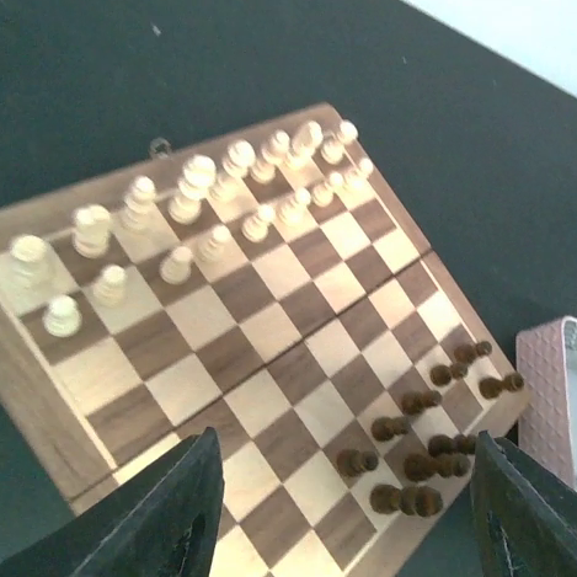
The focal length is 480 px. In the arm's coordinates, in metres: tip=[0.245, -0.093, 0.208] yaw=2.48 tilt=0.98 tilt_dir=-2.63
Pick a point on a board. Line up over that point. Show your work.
Board: pixel (293, 340)
Where the gripper would land: (170, 487)
Offset right in the picture ≈ 0.060 m
Offset up in the picture ≈ 0.087 m
Picture right, in the arm's axes = (cos(yaw), sin(yaw)) = (cos(2.48), sin(2.48)) = (-0.789, 0.614)
Picture up, in the arm's axes = (-sin(yaw), cos(yaw)) = (-0.614, -0.789)
Move = offset right * picture right + offset up * picture up = 0.060 * (-0.789, 0.614) + 0.087 * (-0.614, -0.789) = (-0.101, -0.032) m
Goal = tip + move = (0.245, -0.093) + (-0.101, -0.032) = (0.144, -0.125) m
Length of the move = sqrt((-0.101)^2 + (-0.032)^2) = 0.106 m
Lined up before the move (within 0.02 m)? 0.106 >= 0.02, so no
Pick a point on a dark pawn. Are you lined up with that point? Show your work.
Dark pawn: pixel (353, 463)
Where the gripper would land: (170, 487)
Offset right in the picture ≈ 0.095 m
Offset up in the picture ≈ 0.015 m
Picture right, in the arm's axes = (cos(yaw), sin(yaw)) = (cos(2.48), sin(2.48)) = (-0.789, 0.614)
Picture up, in the arm's axes = (-sin(yaw), cos(yaw)) = (-0.614, -0.789)
Move = offset right * picture right + offset up * picture up = 0.095 * (-0.789, 0.614) + 0.015 * (-0.614, -0.789) = (-0.084, 0.046) m
Goal = tip + move = (0.245, -0.093) + (-0.084, 0.046) = (0.161, -0.047) m
Length of the move = sqrt((-0.084)^2 + 0.046^2) = 0.096 m
Lined up (within 0.02 m)? 0.096 >= 0.02, so no
